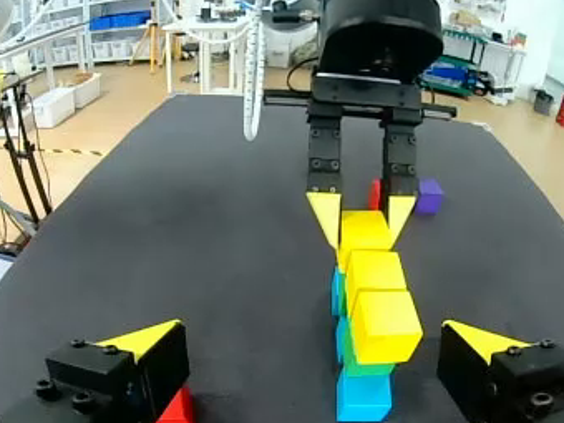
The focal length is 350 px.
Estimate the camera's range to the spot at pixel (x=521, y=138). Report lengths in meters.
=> 2.555
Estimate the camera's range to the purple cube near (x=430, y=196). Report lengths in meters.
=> 0.378
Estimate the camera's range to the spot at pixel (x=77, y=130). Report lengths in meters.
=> 2.354
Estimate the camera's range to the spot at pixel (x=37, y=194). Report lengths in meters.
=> 1.663
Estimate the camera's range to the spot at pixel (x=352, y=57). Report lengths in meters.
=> 0.187
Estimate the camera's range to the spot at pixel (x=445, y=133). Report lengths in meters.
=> 0.589
